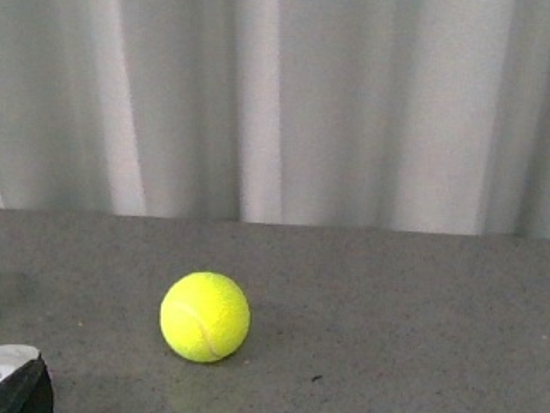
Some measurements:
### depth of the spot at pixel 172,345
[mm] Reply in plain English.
From where the picture was taken, the spot at pixel 172,345 is about 510 mm away.

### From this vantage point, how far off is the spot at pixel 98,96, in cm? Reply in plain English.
The z-distance from the camera to the spot at pixel 98,96 is 67.5 cm.

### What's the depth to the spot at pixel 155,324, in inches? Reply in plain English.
The camera sees the spot at pixel 155,324 at a depth of 22.2 in.

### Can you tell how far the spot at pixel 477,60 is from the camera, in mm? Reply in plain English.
The estimated depth of the spot at pixel 477,60 from the camera is 615 mm.

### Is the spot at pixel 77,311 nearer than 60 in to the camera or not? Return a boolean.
true

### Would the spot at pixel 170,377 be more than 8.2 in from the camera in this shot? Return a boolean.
true

